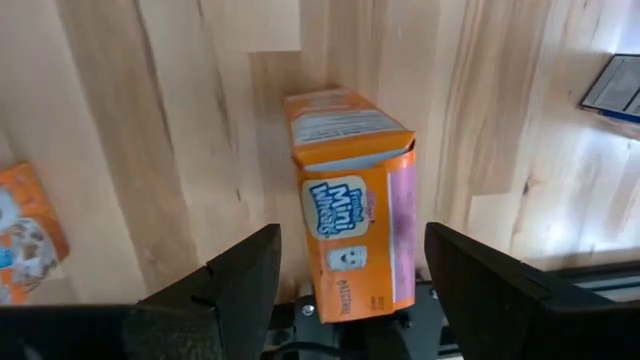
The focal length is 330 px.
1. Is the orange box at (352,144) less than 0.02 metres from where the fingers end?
No.
